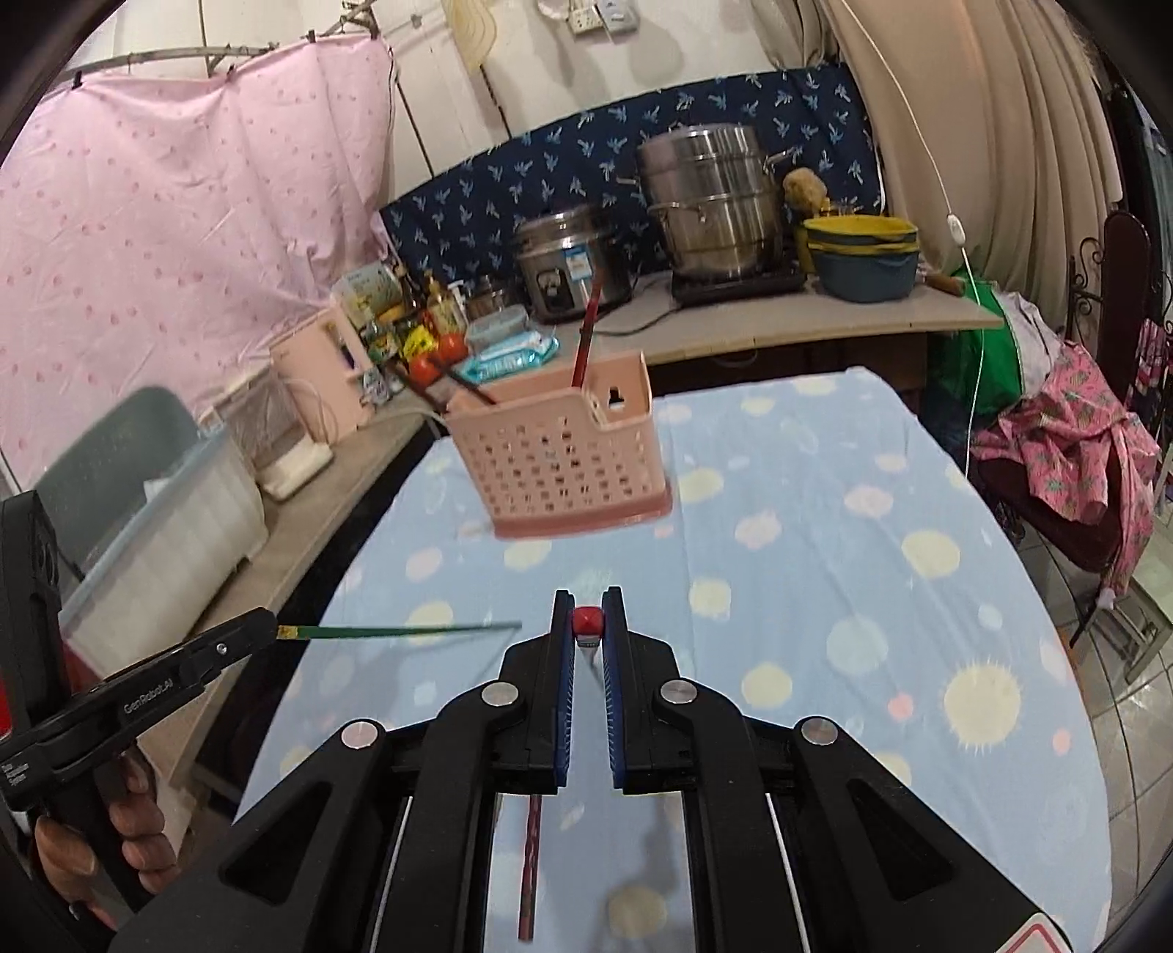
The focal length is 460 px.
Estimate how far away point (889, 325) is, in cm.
58.6
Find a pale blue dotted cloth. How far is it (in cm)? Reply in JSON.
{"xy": [825, 567], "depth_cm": 31.9}
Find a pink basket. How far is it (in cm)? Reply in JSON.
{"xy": [559, 461], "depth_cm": 40.1}
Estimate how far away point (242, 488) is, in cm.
49.8
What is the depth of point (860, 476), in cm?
38.3
